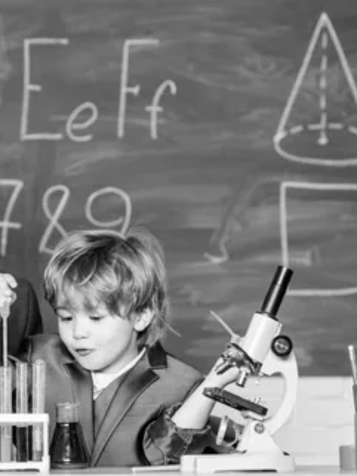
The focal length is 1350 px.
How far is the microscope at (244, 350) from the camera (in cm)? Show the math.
Opposite edges: (278, 265), (271, 471)
True size ~ 34.8 cm
Apparent size = sqrt((278 - 271)**2 + (471 - 265)**2) = 206 px
Depth = focal length * true size / apparent size = 1350 * 34.8 / 206 = 228.1 cm
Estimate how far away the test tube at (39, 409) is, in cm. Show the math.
Opposite edges: (39, 359), (37, 461)
True size ~ 16.2 cm
Apparent size = sqrt((39 - 37)**2 + (461 - 359)**2) = 102 px
Depth = focal length * true size / apparent size = 1350 * 16.2 / 102 = 214.4 cm
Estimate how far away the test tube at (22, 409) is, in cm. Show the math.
Opposite edges: (22, 363), (22, 461)
True size ~ 15.5 cm
Apparent size = 461 - 363 = 98 px
Depth = focal length * true size / apparent size = 1350 * 15.5 / 98 = 213.5 cm
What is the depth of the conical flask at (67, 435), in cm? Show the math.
Opposite edges: (66, 401), (71, 468)
True size ~ 11.2 cm
Apparent size = sqrt((71 - 66)**2 + (468 - 401)**2) = 67 px
Depth = focal length * true size / apparent size = 1350 * 11.2 / 67 = 225.7 cm
